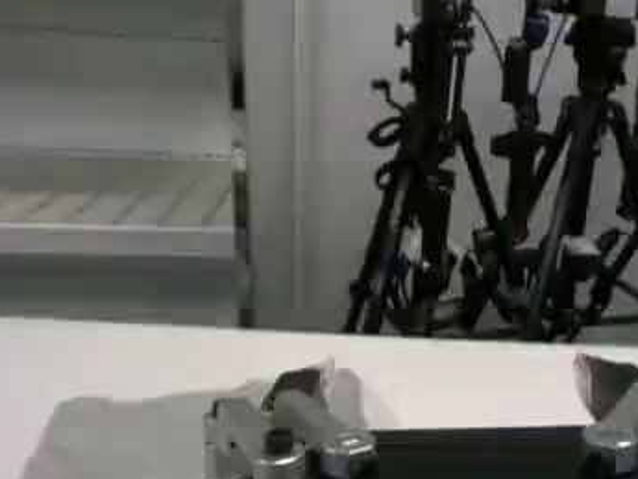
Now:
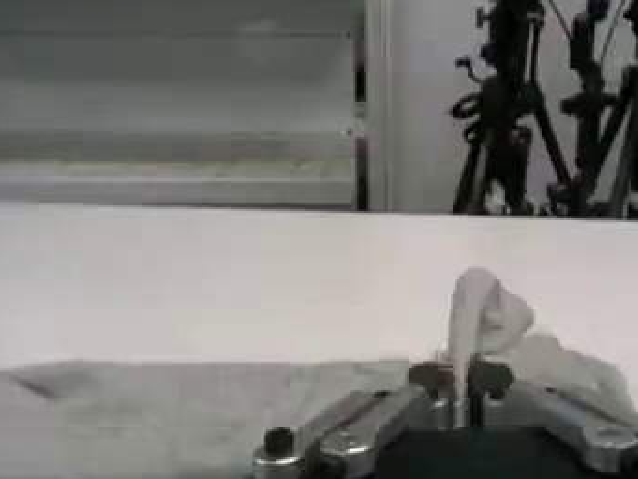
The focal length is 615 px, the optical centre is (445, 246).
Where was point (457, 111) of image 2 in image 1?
[373, 138]
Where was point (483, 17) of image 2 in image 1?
[403, 36]
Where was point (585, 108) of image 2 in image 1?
[517, 148]
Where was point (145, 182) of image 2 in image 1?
out of view
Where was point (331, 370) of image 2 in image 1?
out of view
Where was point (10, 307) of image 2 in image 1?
out of view
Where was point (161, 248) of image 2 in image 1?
out of view
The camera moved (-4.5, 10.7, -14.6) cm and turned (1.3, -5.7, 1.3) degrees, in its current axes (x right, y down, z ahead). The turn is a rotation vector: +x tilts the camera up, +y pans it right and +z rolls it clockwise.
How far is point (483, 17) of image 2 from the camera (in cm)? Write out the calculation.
Match in image 1: (403, 36)
Lens distortion: small
With the camera's turn undone = (403, 36) rotated by (-1.3, 5.7, -1.3) degrees = (460, 52)
Shift in y = 52 - 17 = 35 px
Pixels from centre = 52 - 246 = -194 px
Depth = (focal length * move down - pixels from centre * move ahead) / shift = (615 * 10.7 - (-194) * (-14.6)) / 35 = (6580.5 - 2832.4) / 35 = 3748.1 / 35 = 107.1 cm
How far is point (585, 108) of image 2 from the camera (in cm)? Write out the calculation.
Match in image 1: (517, 148)
Lens distortion: small
With the camera's turn undone = (517, 148) rotated by (-1.3, 5.7, -1.3) degrees = (577, 158)
Shift in y = 158 - 108 = 50 px
Pixels from centre = 158 - 246 = -88 px
Depth = (focal length * move down - pixels from centre * move ahead) / shift = (615 * 10.7 - (-88) * (-14.6)) / 50 = (6580.5 - 1284.8) / 50 = 5295.7 / 50 = 105.9 cm
